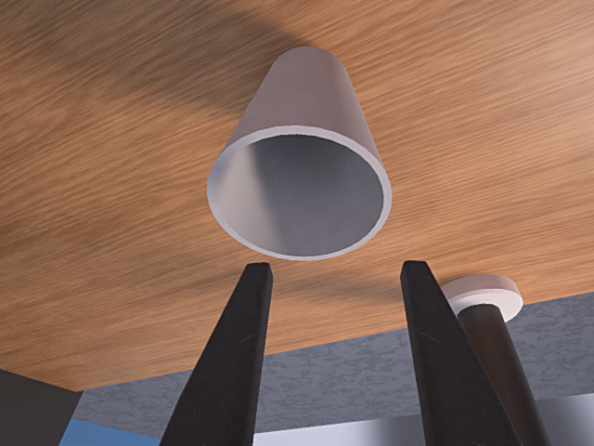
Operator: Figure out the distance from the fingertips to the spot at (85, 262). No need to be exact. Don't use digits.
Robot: three hundred one millimetres
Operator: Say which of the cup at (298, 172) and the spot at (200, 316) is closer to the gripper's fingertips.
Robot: the cup at (298, 172)
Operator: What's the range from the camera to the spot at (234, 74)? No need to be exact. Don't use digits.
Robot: one hundred eighty-three millimetres
